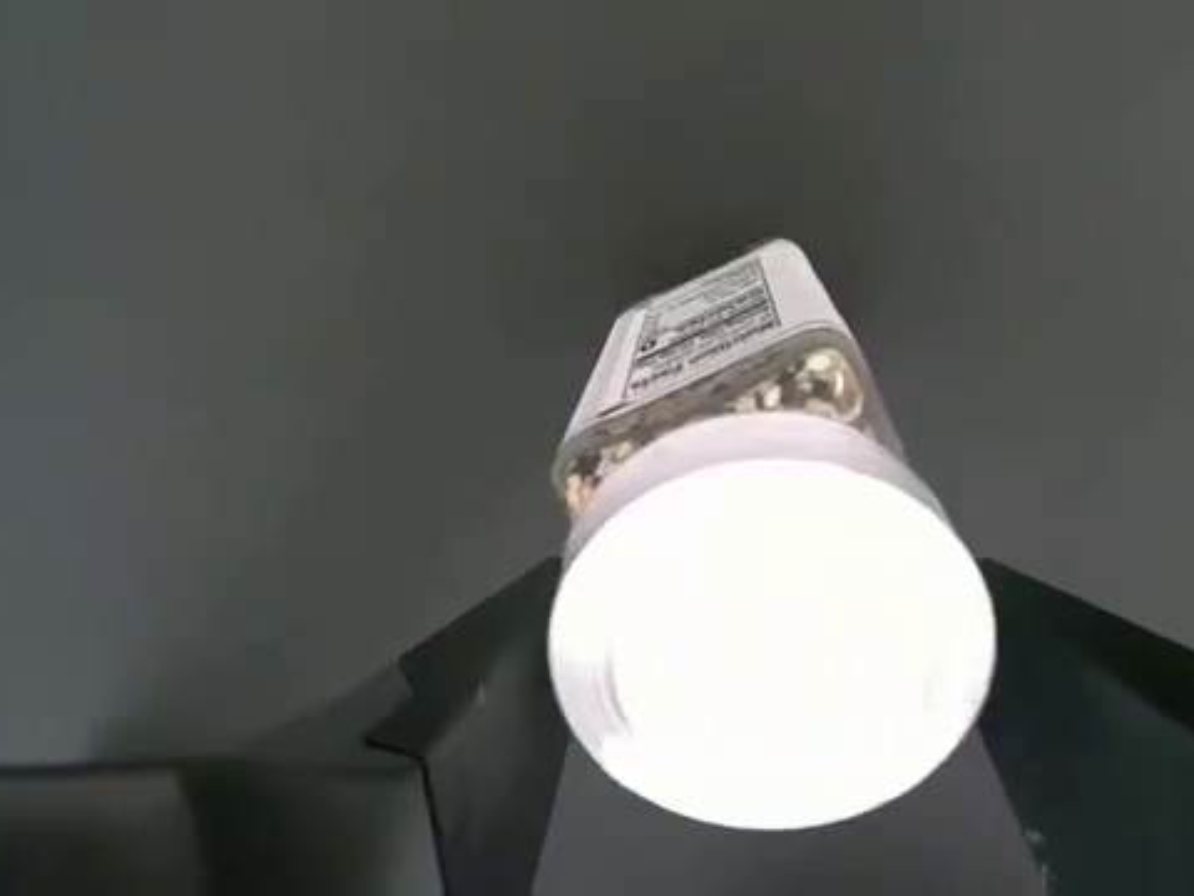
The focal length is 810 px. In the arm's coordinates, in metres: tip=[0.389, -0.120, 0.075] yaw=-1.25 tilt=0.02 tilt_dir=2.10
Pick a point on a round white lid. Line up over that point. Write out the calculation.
Round white lid: pixel (772, 633)
Where the gripper would land: (766, 589)
Error right in the image ≈ -0.002 m
Error up in the image ≈ 0.011 m, after correcting for the viewing angle (in raw pixels, the point is below the landing spot)
Image right, in the arm's axes = (cos(yaw), sin(yaw)) = (cos(-1.25), sin(-1.25)) = (0.315, -0.949)
Image up, in the arm's axes = (-sin(yaw), cos(yaw)) = (0.949, 0.315)
Move = error right × image right + error up × image up = -0.002 × (0.315, -0.949) + 0.011 × (0.949, 0.315) = (0.010, 0.005) m
New position = tip + move = (0.389, -0.120) + (0.010, 0.005) = (0.399, -0.115) m
Length of the move = √(0.010² + 0.005²) = 0.011 m
Lined up already (within 0.02 m)? 0.011 < 0.02, so yes
